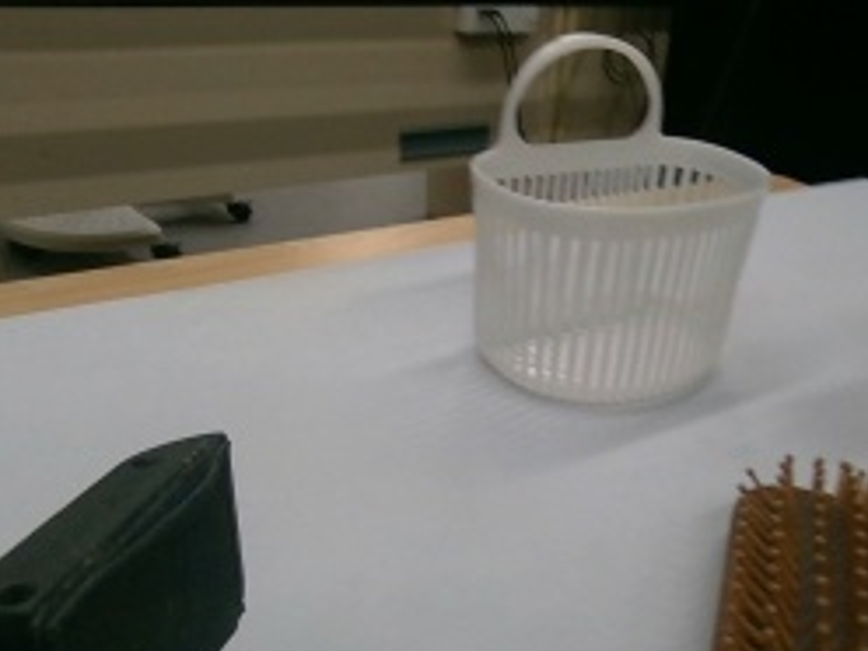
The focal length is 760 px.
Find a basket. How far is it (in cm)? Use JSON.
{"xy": [614, 264], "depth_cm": 29.8}
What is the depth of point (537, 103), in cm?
161.0
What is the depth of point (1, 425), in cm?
30.5
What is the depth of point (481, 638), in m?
0.230
